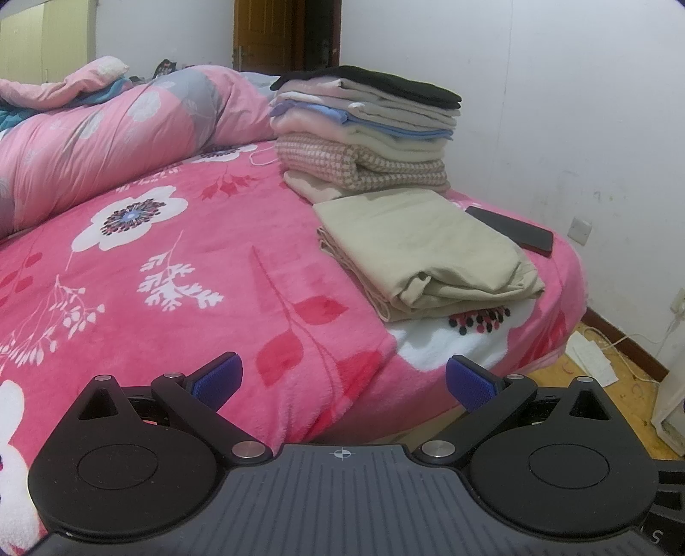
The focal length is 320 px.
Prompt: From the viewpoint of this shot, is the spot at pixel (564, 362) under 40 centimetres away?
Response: No

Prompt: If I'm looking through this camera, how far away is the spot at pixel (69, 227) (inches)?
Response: It's roughly 18.6 inches from the lens.

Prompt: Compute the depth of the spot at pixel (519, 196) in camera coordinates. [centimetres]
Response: Maybe 113.7 centimetres.

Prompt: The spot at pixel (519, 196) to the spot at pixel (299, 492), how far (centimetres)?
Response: Approximately 136.2 centimetres.

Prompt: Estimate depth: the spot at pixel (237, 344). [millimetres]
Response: Roughly 265 millimetres.

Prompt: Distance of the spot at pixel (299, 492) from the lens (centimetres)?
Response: The spot at pixel (299, 492) sits about 4.9 centimetres away.

